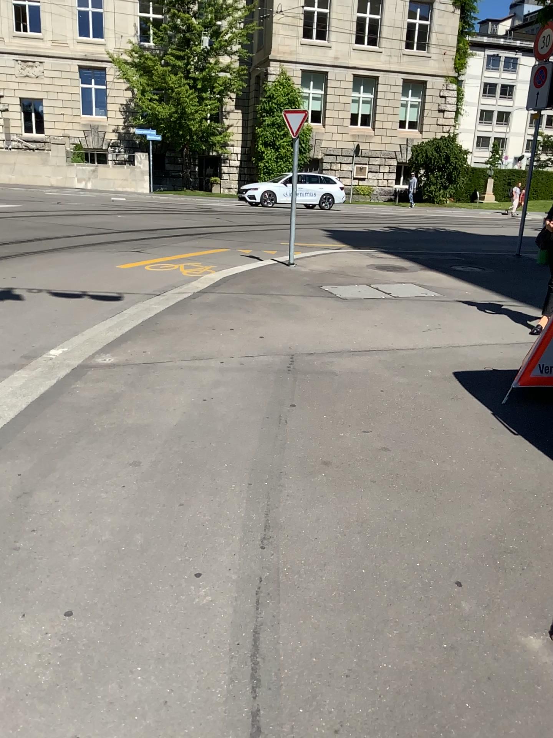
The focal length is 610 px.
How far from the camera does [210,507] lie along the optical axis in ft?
8.68

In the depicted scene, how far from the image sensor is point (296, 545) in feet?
7.95

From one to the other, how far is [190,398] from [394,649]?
2259 millimetres

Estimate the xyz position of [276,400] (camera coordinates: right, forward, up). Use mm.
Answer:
(-7, 3822, -212)

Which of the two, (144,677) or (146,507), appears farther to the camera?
(146,507)

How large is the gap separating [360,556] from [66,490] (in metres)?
1.35

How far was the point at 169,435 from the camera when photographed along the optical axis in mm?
3332

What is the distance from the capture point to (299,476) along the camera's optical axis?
294 cm

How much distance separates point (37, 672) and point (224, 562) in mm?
733

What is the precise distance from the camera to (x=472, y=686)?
1793 mm

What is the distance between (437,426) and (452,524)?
3.46ft

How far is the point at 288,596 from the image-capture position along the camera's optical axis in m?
2.13

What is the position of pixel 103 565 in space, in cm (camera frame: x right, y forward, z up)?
(-64, 225, -73)

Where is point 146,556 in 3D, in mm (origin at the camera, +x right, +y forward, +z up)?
(-494, 2305, -715)

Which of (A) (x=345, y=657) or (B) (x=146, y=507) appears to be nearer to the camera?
(A) (x=345, y=657)

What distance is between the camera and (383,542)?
8.04 ft

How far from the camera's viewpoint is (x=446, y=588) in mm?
2199

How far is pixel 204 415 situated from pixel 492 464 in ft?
5.32

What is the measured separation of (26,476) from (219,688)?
159 centimetres

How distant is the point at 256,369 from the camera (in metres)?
4.36
